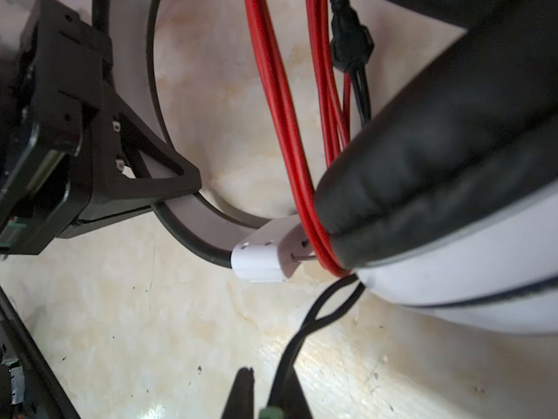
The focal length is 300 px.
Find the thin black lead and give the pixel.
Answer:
(312,318)

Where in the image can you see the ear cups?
[499, 165]

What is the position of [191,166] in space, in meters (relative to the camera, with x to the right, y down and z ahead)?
(-0.057, -0.026, 0.190)

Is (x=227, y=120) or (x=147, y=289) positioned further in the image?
(x=147, y=289)

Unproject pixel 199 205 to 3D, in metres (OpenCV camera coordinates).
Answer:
(-0.050, -0.003, 0.185)

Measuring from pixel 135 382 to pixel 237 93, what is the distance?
220 millimetres

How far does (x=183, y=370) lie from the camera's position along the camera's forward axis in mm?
205

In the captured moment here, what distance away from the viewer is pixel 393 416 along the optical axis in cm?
13.5

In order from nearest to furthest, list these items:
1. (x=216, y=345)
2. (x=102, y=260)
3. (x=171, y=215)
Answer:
(x=171, y=215) → (x=216, y=345) → (x=102, y=260)

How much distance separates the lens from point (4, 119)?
10.7 cm

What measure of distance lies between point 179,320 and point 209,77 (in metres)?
0.168

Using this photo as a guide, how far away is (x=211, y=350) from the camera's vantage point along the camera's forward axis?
0.635 ft

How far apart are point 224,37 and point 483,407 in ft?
0.795

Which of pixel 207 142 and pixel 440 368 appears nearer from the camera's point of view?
pixel 440 368

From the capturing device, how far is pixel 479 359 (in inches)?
4.79

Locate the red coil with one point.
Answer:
[280,109]

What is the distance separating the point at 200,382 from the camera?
0.196m

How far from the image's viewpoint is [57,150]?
3.92 inches

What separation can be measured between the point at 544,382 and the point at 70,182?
0.191 meters

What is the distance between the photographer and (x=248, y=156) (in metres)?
0.194
